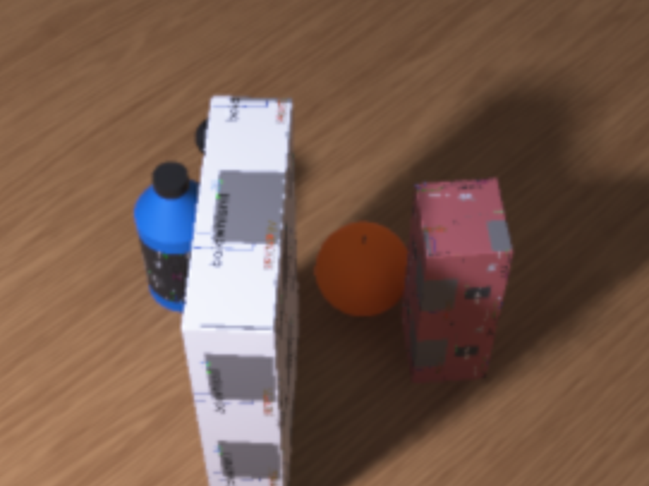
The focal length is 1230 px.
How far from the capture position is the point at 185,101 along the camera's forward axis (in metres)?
1.247

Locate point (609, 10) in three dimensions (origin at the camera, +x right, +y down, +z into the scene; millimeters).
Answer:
(297, -243, 1320)

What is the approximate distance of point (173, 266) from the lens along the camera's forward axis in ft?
3.416

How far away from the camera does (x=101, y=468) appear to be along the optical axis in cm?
100.9

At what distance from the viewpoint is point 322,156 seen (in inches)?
47.43

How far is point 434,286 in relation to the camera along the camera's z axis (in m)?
0.937

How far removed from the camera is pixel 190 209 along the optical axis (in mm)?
1010

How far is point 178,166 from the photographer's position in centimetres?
100.2

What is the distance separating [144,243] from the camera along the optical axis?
1.032 metres

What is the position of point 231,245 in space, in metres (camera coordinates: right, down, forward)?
(-0.059, 0.002, 0.776)

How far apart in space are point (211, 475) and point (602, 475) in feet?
1.064

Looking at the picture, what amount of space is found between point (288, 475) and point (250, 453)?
0.134 meters

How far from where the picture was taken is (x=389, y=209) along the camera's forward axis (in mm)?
1167

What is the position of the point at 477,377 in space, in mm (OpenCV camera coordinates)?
(130, 114, 1058)
